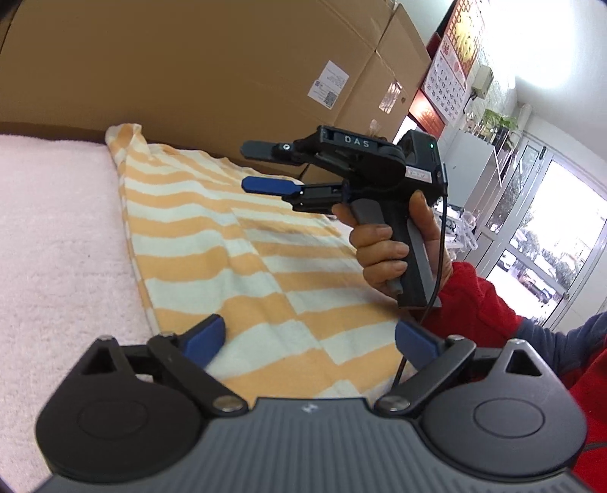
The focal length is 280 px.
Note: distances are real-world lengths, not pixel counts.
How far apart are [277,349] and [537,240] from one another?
2.537 meters

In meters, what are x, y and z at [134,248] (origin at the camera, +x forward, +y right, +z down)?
(0.168, -0.122, -0.004)

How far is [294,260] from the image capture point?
27.2cm

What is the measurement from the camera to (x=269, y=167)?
572 millimetres

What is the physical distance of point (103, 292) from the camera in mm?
132

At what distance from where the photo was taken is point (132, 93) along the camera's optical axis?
0.973 ft

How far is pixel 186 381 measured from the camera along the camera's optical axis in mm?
68

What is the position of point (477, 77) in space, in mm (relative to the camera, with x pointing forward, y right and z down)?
(977, 778, -832)

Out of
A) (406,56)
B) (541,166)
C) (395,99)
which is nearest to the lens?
(406,56)

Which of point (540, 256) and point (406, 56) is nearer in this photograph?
point (406, 56)

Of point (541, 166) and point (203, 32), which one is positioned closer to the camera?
point (203, 32)

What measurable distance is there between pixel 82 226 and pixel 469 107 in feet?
4.834

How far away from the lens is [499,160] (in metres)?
1.325

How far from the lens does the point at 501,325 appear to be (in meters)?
0.245

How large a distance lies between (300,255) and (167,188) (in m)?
0.156

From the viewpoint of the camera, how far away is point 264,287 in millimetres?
206

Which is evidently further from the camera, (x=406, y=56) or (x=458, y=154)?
(x=458, y=154)

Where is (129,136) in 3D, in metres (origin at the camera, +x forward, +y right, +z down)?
(0.302, -0.246, -0.159)

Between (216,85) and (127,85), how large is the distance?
145 millimetres

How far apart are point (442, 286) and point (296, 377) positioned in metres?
0.205

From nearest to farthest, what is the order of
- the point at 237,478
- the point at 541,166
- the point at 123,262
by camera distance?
1. the point at 237,478
2. the point at 123,262
3. the point at 541,166

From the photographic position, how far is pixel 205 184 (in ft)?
1.075

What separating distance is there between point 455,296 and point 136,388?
0.293 m
